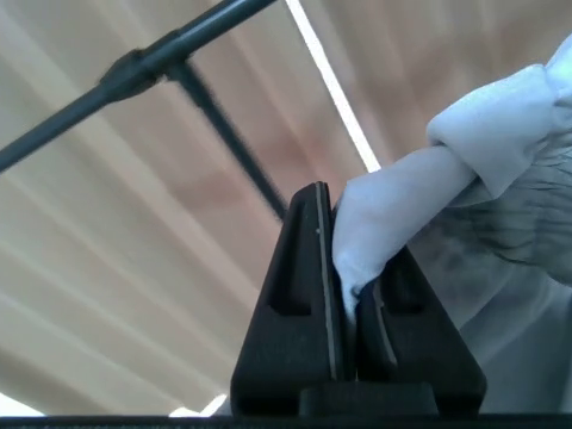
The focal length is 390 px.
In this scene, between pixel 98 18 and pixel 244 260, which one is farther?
pixel 244 260

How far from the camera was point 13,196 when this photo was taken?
0.74m

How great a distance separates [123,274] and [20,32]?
0.50m

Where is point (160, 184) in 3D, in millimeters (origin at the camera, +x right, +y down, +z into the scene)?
(-224, -55, 701)

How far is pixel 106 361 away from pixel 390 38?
108.9 cm

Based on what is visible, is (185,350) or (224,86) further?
(185,350)

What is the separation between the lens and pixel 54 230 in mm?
790

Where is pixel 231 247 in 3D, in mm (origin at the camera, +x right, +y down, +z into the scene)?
(-110, 66, 794)

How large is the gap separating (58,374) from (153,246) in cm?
68.1

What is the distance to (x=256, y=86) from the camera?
57.5 cm

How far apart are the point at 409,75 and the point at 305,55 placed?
0.519 ft

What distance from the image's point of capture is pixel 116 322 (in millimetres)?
979

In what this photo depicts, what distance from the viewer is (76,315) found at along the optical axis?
96.7 centimetres

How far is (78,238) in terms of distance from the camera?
31.52 inches

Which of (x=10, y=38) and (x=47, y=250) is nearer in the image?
(x=10, y=38)

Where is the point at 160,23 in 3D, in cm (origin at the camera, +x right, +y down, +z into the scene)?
(-17.3, -26.5, 53.9)

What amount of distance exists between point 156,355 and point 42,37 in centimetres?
82.1

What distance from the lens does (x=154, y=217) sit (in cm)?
75.2

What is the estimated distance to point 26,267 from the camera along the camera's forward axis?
0.87 metres

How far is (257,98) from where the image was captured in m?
0.59

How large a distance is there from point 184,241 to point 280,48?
0.43 metres
